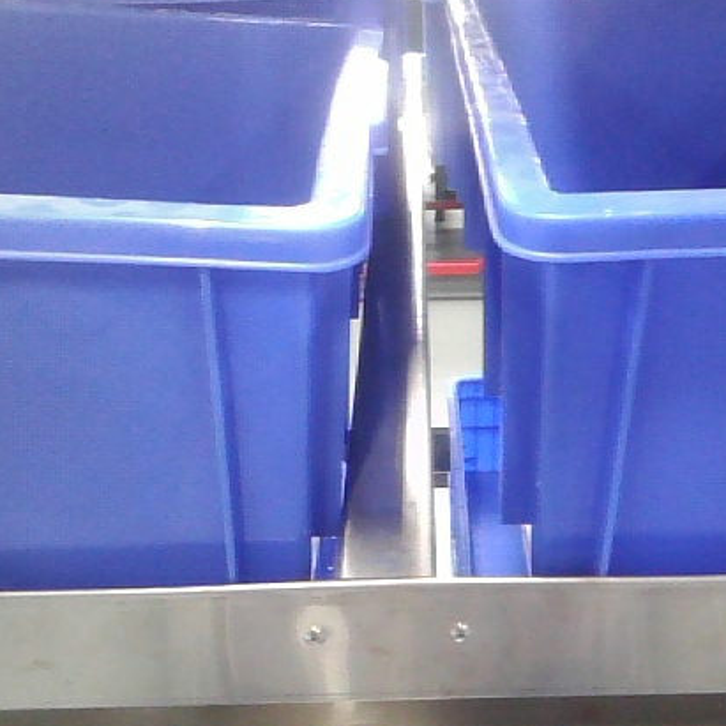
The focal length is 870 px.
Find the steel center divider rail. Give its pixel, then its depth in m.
(389, 530), 0.358 m
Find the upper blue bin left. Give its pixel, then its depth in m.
(121, 237), 0.251 m
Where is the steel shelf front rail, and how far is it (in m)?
(359, 666), 0.355 m
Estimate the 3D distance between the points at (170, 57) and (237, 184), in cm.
8.6
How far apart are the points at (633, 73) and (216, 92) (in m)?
0.32
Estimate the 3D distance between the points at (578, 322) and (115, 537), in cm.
19.2
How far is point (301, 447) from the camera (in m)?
0.31
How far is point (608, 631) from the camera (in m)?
0.34
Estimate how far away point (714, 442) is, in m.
0.31
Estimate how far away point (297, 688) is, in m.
0.36
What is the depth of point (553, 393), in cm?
30.0
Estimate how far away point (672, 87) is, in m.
0.68
